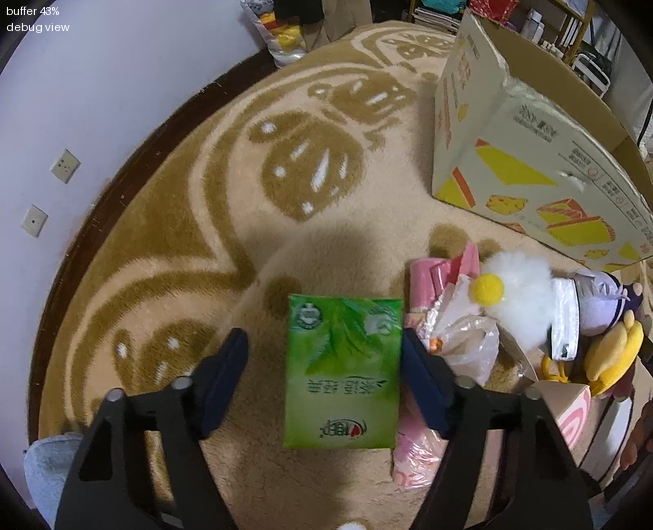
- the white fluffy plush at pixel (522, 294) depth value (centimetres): 9.7
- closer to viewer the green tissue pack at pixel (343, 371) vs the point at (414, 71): green tissue pack at pixel (343, 371)
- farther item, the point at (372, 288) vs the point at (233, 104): point at (233, 104)
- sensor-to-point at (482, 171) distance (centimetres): 11.8
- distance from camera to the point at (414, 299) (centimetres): 12.8
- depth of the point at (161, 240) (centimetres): 16.3
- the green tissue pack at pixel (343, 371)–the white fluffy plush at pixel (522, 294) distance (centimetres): 9.6
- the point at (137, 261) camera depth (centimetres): 15.7
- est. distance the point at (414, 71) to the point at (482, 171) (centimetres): 21.0
